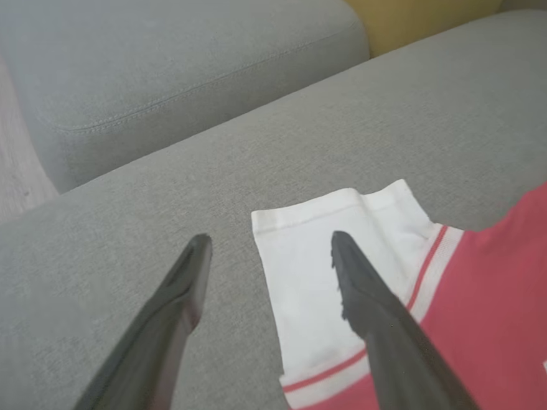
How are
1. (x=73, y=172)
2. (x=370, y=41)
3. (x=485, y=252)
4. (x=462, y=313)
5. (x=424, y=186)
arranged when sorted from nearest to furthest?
(x=462, y=313)
(x=485, y=252)
(x=424, y=186)
(x=73, y=172)
(x=370, y=41)

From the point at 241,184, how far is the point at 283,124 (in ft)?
0.272

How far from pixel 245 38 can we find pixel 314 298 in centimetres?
38.8

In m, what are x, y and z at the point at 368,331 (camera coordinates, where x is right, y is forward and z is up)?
(0.025, 0.077, -0.033)

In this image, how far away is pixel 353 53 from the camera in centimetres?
52.8

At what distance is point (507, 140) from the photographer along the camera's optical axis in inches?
10.92

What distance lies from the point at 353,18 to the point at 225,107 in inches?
11.62

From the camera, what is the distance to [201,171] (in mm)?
262

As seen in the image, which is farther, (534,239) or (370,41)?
(370,41)

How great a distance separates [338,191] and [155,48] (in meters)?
0.326

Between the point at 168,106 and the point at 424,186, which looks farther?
the point at 168,106

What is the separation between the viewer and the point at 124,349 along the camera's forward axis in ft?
0.203

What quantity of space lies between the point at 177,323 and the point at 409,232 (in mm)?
184

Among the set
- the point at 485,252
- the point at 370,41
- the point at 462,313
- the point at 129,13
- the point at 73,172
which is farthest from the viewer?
the point at 370,41

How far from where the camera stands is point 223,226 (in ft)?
0.737

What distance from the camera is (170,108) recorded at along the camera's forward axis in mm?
390

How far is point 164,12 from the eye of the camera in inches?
17.19

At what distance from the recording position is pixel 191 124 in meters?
0.408

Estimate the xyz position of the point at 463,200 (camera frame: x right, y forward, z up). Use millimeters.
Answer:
(149, 238, 4)

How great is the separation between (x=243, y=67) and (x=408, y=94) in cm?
22.4

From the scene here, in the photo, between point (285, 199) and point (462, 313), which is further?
point (285, 199)

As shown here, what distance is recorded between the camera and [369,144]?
27.3cm

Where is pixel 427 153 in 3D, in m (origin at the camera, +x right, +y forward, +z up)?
(0.134, 0.266, 0.044)
